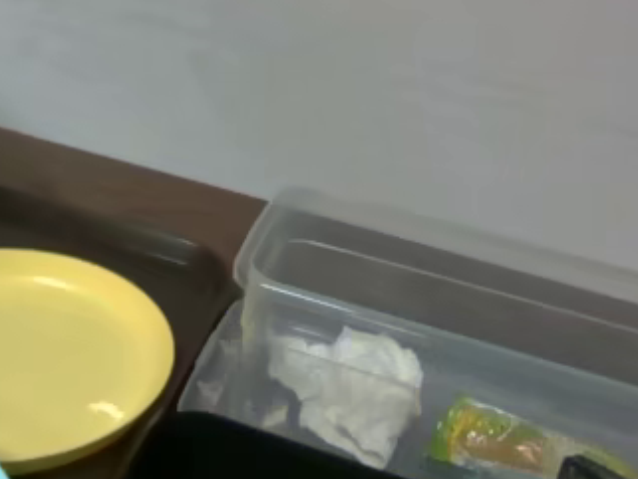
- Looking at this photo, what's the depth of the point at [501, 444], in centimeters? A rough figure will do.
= 35
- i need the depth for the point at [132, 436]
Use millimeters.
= 312
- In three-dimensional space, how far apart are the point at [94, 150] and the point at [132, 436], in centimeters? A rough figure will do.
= 41
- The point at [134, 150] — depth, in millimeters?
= 639
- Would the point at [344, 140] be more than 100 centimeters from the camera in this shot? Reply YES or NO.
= NO
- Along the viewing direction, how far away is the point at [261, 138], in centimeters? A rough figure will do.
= 62
